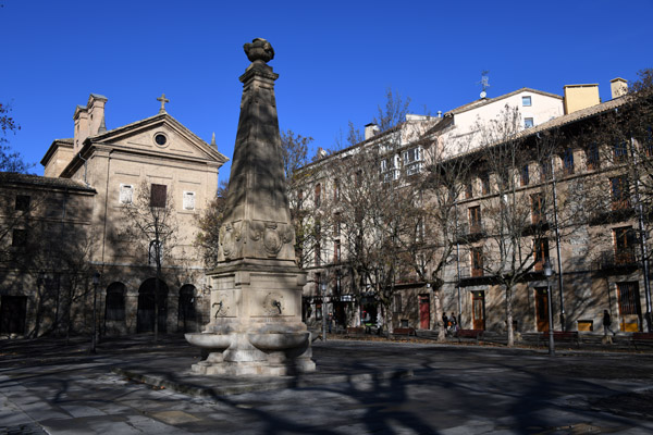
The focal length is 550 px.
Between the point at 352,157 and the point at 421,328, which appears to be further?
the point at 421,328

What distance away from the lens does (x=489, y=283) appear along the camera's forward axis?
35.5m

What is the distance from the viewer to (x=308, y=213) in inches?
1423

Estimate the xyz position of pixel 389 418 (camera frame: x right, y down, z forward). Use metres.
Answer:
(0.83, 2.66, 7.23)

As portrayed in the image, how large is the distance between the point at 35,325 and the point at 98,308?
12.9 feet

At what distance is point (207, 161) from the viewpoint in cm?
4441

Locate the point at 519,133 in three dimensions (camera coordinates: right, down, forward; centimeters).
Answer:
(1121, -489, 3172)

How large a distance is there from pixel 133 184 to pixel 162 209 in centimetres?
296

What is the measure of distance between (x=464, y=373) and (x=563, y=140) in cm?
2326

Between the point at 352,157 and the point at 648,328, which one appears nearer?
the point at 648,328

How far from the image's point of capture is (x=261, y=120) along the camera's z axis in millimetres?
12867

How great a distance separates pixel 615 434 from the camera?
245 inches

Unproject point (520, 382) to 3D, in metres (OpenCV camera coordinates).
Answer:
(3.84, 3.26, 10.81)

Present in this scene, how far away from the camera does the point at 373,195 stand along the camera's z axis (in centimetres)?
3034

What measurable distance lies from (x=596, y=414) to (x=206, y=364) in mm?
7462

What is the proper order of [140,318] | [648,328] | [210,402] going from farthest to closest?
1. [140,318]
2. [648,328]
3. [210,402]

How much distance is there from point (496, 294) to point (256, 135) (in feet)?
87.6

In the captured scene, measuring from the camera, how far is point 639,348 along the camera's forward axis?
885 inches

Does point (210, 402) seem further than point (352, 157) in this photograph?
No

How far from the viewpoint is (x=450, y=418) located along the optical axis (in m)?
7.23

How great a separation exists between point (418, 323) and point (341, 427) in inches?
1362

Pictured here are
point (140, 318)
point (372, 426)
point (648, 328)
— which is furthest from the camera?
point (140, 318)

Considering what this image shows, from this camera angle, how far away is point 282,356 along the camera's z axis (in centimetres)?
1154
